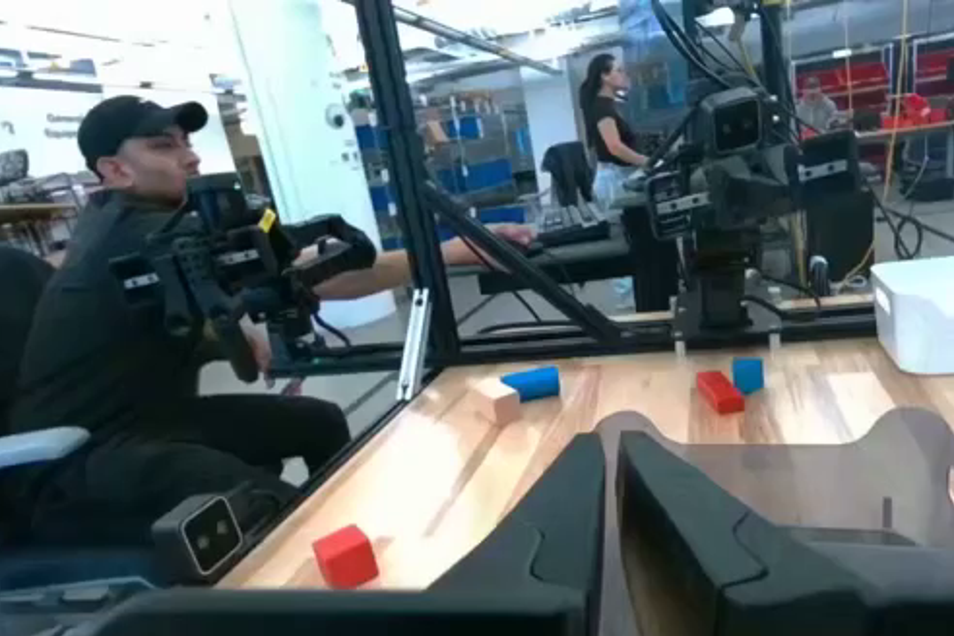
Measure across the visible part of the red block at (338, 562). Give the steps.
Real size: about 3.4 cm
Edge pixels: (321, 571), (371, 546)
Size in the image = sqrt((371 - 321)^2 + (571 - 546)^2) = 56 px
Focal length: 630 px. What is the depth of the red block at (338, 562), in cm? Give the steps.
Depth = focal length * real size / size in the image = 630 * 3.4 / 56 = 38.2 cm
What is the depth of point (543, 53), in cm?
439.7
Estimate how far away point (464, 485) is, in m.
0.522
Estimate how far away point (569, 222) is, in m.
1.296
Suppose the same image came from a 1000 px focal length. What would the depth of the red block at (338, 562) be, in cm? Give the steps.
Depth = focal length * real size / size in the image = 1000 * 3.4 / 56 = 60.7 cm
